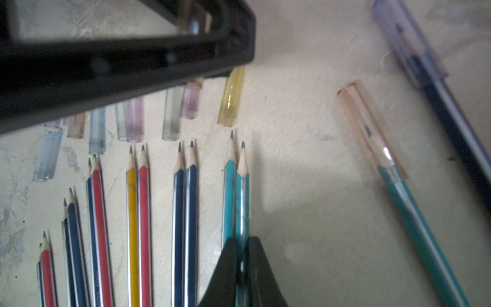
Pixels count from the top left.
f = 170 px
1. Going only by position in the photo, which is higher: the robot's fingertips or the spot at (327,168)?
the spot at (327,168)
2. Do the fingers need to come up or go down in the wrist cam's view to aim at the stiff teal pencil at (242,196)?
up
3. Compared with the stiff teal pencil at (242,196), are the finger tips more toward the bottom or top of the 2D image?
bottom
